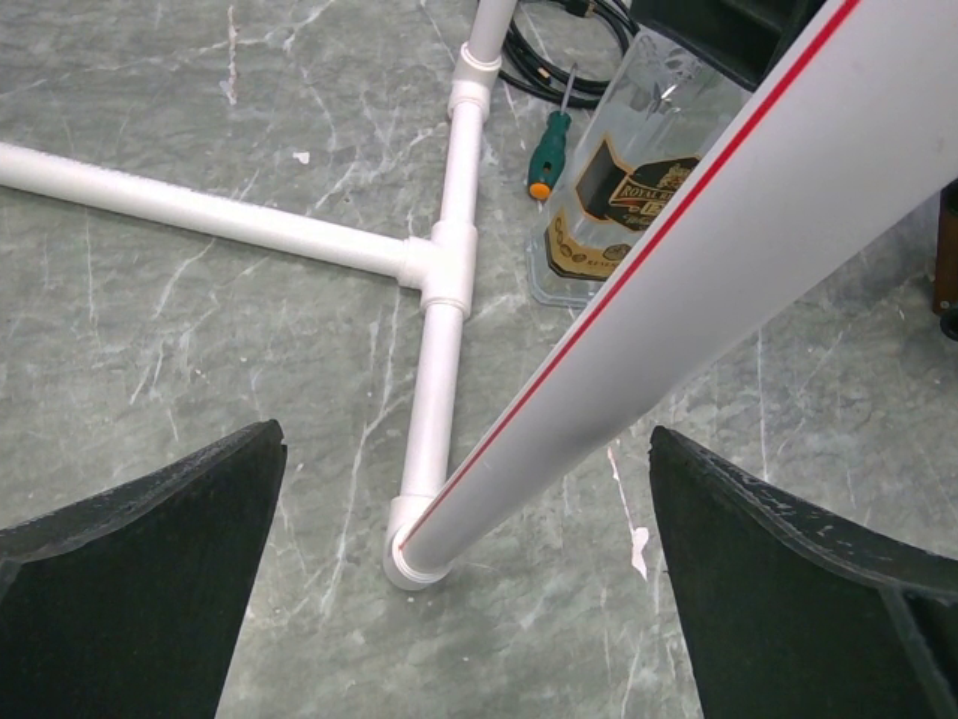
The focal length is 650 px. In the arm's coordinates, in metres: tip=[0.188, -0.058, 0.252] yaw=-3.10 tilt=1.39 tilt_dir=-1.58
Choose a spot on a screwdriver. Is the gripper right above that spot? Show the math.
Screwdriver: at (551, 149)
Spot straight below the gripper: (349, 592)
Error right in the image ≈ 0.117 m
Error up in the image ≈ 0.339 m
Image right, in the arm's axes = (cos(yaw), sin(yaw)) = (cos(-3.10), sin(-3.10)) = (-0.999, -0.042)
Image up, in the arm's axes = (-sin(yaw), cos(yaw)) = (0.042, -0.999)
Move = error right * image right + error up * image up = 0.117 * (-0.999, -0.042) + 0.339 * (0.042, -0.999) = (-0.103, -0.344) m
Target = tip + move = (0.188, -0.058) + (-0.103, -0.344) = (0.085, -0.402) m
Distance to move = sqrt((-0.103)^2 + (-0.344)^2) = 0.359 m
Lined up (within 0.02 m)? 0.359 >= 0.02, so no
